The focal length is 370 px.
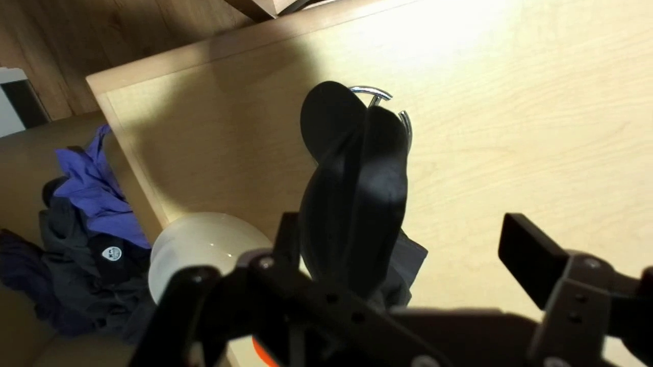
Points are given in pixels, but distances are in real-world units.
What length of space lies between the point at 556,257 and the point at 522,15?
391 mm

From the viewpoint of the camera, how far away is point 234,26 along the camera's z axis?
116.2cm

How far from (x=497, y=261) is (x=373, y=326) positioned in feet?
1.729

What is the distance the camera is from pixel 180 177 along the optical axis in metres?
0.517

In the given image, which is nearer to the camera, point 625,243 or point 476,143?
point 476,143

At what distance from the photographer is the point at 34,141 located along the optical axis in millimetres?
898

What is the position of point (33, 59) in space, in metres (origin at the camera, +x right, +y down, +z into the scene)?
(-0.961, -0.405, 1.216)

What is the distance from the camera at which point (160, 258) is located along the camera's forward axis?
1.713 ft

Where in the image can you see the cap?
[357,193]

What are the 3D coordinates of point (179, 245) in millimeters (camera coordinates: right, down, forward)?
(-204, 84, 511)

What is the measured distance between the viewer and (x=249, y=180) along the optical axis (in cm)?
51.4

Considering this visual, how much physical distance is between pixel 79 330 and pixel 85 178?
0.444 meters

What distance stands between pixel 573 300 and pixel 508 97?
42.1 cm

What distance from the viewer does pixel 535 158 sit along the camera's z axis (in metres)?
0.484

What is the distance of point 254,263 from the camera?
114 millimetres

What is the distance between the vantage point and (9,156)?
2.892ft

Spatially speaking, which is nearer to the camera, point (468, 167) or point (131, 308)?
point (468, 167)

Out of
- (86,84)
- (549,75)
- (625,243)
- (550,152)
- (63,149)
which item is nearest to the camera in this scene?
(549,75)
